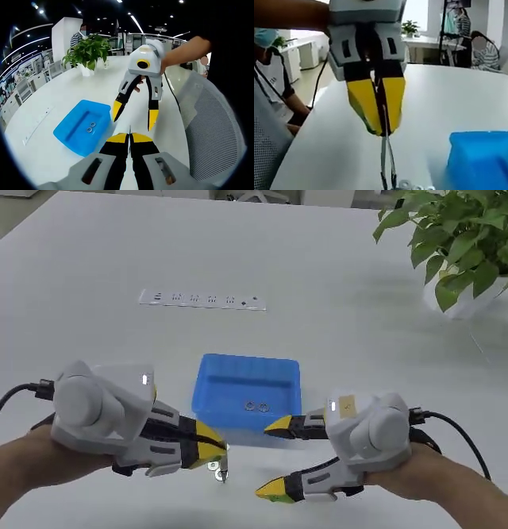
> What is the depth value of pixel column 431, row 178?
About 19.3 cm.
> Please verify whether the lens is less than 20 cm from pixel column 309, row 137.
No.
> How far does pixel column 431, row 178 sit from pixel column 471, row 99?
About 32.5 cm.
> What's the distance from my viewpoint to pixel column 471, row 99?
About 43.4 cm.
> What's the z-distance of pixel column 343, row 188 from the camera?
About 18.4 cm.
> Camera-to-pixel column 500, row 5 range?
About 290.5 cm.
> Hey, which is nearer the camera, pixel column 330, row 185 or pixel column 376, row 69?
Pixel column 376, row 69.
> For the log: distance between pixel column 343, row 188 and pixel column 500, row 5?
About 464.6 cm.
